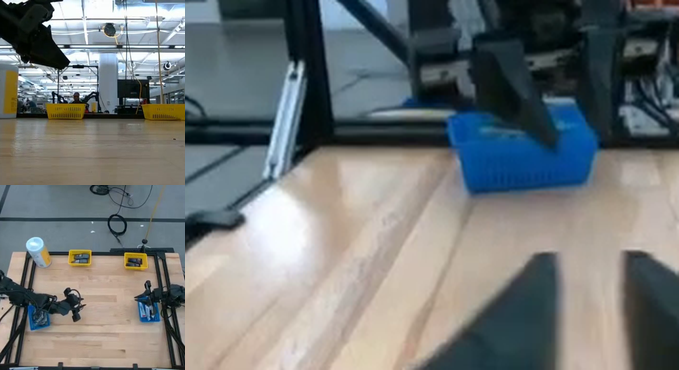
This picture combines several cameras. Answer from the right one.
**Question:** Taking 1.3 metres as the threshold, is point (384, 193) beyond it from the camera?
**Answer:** no

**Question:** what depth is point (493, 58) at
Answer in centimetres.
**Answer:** 39.7 centimetres

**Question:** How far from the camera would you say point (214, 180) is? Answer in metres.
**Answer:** 3.079 metres

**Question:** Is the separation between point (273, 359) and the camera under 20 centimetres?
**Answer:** no

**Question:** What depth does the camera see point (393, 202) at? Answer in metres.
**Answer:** 0.634 metres

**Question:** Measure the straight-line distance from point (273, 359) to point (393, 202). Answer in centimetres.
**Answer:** 24.7 centimetres

